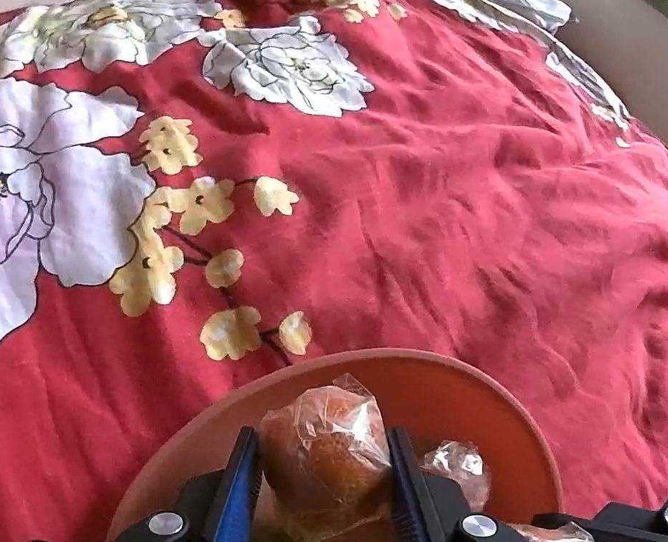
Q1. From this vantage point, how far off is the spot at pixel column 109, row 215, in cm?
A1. 16.1

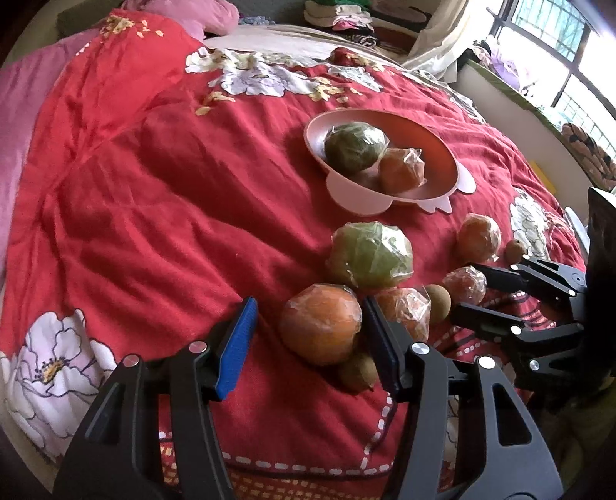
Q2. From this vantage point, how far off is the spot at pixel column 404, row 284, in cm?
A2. 14.2

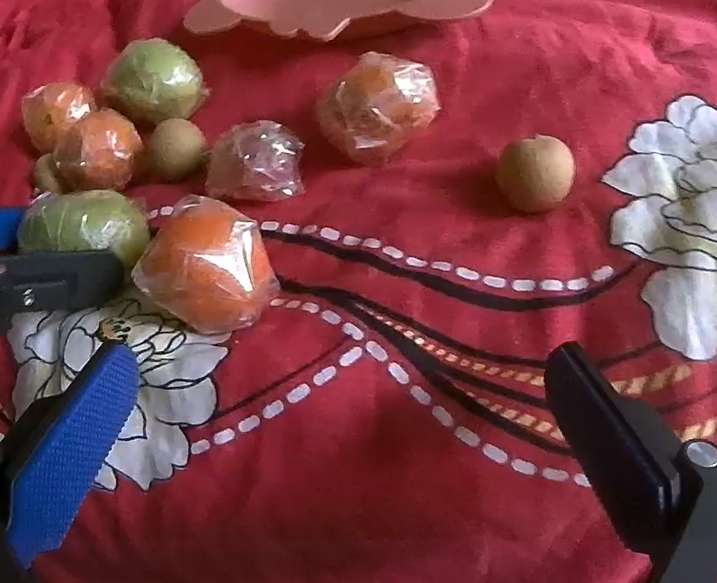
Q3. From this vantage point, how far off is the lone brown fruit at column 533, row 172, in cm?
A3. 14.7

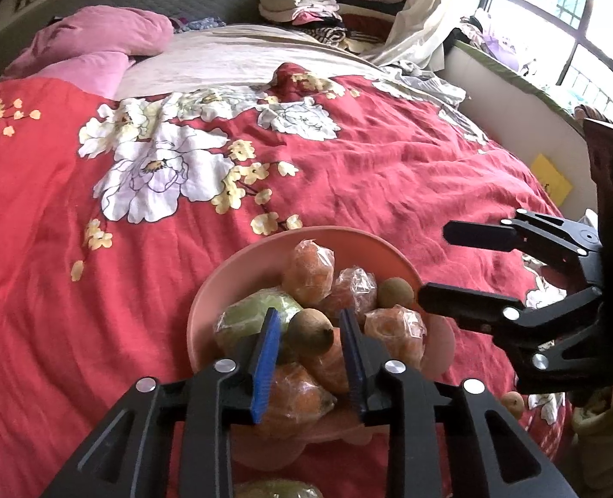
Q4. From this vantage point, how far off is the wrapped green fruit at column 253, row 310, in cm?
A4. 13.6

